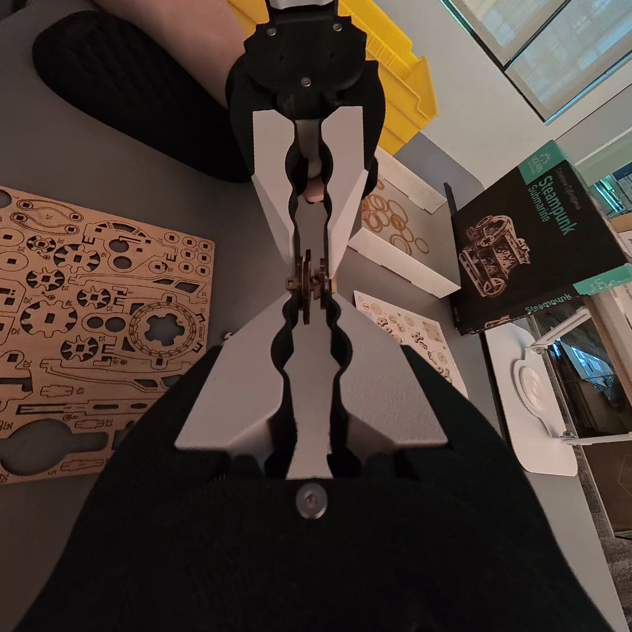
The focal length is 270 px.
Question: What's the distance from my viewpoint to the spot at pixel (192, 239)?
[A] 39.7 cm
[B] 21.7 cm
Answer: [B] 21.7 cm

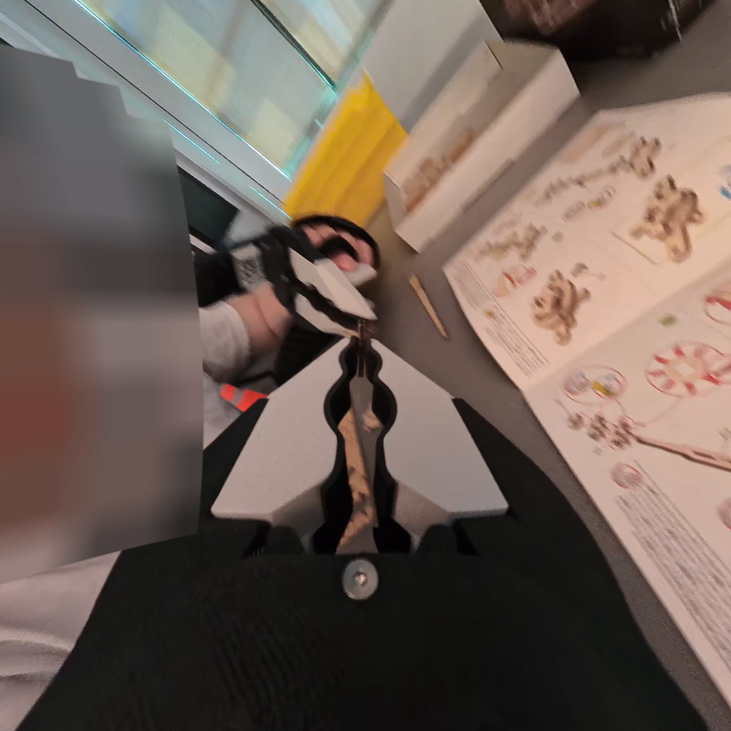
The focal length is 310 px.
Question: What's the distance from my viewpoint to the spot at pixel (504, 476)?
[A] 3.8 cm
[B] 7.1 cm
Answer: [B] 7.1 cm

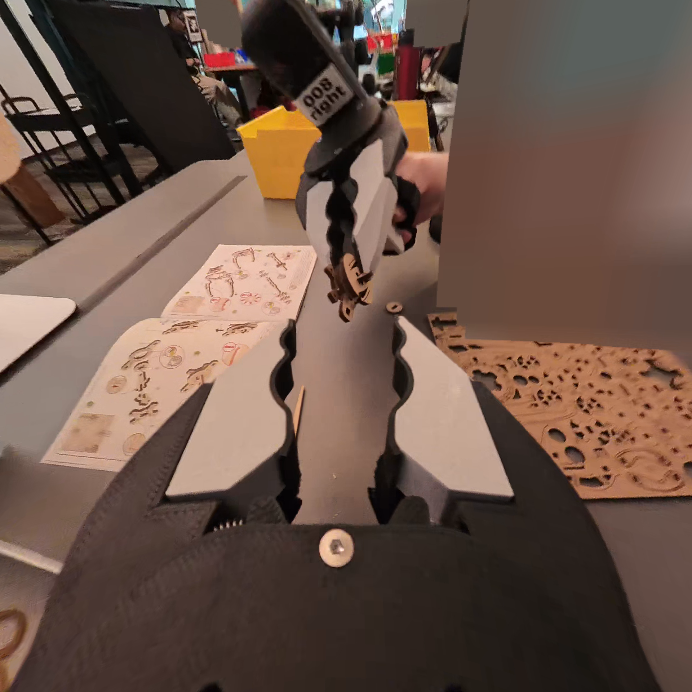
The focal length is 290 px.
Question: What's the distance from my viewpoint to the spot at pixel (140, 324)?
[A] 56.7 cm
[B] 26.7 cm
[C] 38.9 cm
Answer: [B] 26.7 cm

